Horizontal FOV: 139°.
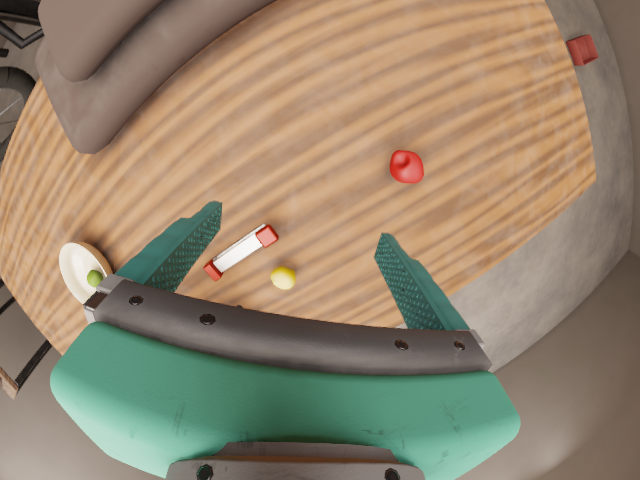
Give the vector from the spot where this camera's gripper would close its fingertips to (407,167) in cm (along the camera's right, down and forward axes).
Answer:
(14.0, -9.6, 14.3)

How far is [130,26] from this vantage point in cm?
18.3

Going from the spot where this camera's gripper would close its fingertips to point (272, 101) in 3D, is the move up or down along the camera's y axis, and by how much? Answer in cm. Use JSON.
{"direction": "up", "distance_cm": 19.7}

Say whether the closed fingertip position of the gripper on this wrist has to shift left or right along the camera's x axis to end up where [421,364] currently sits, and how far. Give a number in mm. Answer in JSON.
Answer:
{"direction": "right", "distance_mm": 45}

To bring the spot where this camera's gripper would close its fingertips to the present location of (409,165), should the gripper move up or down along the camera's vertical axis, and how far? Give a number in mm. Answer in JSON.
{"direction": "up", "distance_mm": 99}

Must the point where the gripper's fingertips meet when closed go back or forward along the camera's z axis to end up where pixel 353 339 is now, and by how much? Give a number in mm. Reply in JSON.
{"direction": "back", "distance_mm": 134}

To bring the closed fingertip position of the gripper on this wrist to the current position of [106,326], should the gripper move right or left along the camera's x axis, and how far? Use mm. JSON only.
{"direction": "left", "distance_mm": 41}

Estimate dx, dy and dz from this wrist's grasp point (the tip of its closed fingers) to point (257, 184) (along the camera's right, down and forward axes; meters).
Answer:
(-0.083, -0.079, 0.191)

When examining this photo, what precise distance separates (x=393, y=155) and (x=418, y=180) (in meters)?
0.053

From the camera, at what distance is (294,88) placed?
0.342 metres

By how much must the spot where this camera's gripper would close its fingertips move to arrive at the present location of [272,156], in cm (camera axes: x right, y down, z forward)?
(-5.7, -11.9, 17.4)

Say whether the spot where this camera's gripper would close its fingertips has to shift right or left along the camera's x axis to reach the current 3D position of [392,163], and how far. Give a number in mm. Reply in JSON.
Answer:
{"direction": "right", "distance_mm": 122}

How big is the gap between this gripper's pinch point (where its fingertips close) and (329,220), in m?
0.224

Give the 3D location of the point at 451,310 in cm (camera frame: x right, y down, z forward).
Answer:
(6.7, 3.6, 11.9)

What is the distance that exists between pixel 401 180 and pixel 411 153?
4.4 centimetres

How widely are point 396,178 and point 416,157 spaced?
44 mm

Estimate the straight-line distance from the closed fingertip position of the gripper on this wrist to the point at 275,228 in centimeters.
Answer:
23.0

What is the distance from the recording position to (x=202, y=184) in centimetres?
39.2

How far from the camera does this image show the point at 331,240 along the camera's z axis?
0.443 m

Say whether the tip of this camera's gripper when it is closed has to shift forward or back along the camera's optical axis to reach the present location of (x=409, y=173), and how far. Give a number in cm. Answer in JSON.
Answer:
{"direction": "forward", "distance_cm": 14.5}
